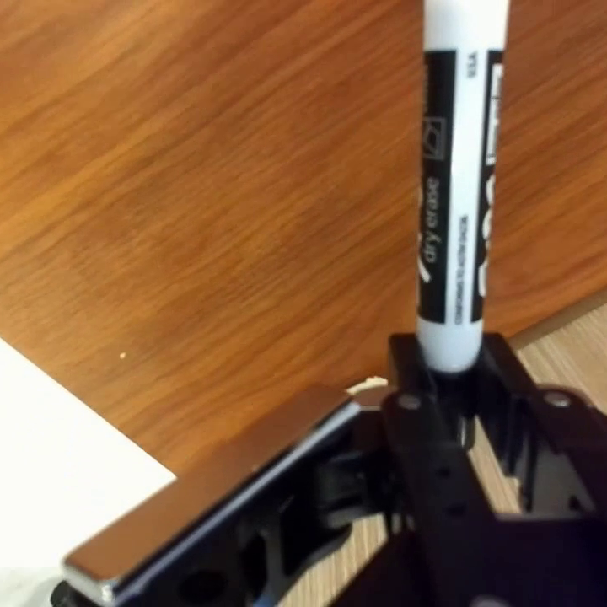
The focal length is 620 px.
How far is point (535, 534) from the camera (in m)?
0.086
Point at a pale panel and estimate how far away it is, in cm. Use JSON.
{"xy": [587, 345], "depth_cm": 25.7}
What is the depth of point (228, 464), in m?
0.106
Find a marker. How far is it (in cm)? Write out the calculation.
Pixel: (460, 186)
Opposite edges: (422, 186), (493, 188)
Span in the image = sqrt((493 - 422)**2 + (188 - 186)**2) = 71 px
Physical span ~ 1.5 cm
Distance = focal length * physical span / span in the image = 620 * 1.5 / 71 = 13.1 cm
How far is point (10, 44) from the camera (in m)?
0.189
